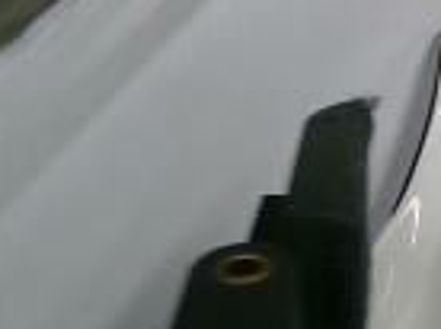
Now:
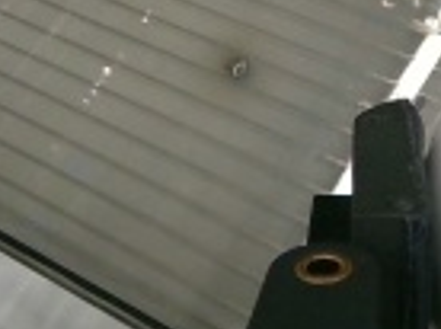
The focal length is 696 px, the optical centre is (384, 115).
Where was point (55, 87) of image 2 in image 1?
out of view
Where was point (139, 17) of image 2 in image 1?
out of view
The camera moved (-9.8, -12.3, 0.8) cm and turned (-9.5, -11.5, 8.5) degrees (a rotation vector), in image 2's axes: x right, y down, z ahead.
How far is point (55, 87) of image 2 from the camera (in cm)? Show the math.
Same point in image 1: out of view, so can't triangulate
Estimated depth ≈ 23.9 cm
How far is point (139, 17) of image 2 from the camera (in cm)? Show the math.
Same point in image 1: out of view, so can't triangulate
Estimated depth ≈ 24.7 cm
